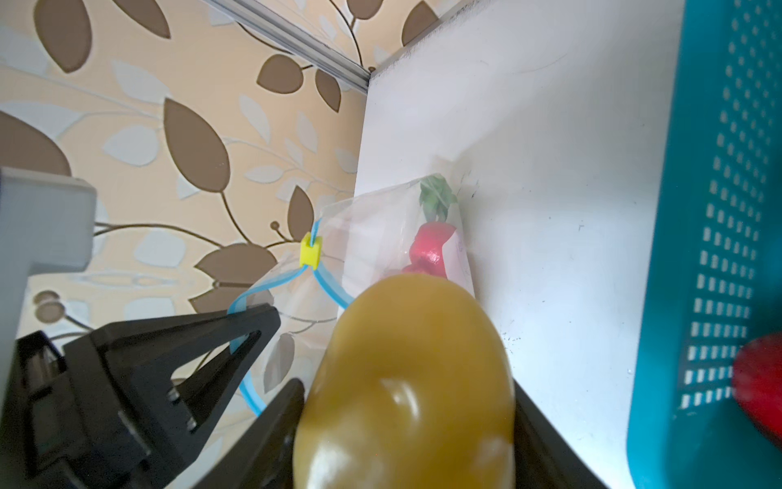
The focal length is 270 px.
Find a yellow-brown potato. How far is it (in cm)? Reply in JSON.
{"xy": [408, 415], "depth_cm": 6.3}
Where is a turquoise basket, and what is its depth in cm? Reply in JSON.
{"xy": [712, 304], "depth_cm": 13.5}
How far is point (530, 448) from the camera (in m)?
0.070
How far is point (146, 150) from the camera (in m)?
0.439
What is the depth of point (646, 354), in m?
0.127
